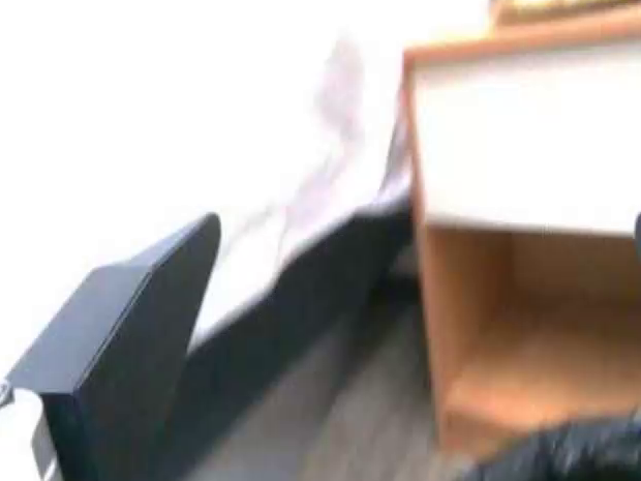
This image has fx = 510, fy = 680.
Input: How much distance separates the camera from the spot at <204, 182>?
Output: 40.8 centimetres.
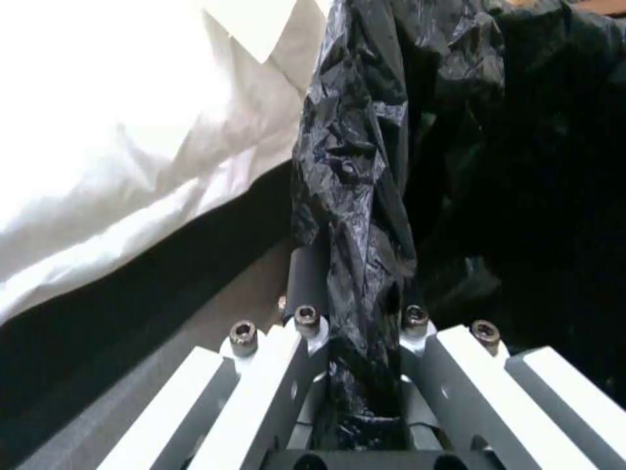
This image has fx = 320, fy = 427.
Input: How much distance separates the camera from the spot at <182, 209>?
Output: 36.6 centimetres.
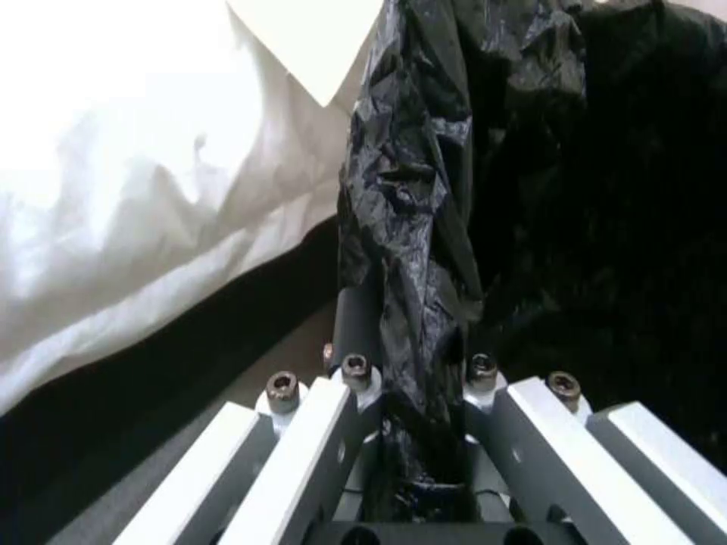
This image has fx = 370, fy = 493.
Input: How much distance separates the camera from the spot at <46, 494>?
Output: 31.0 centimetres.
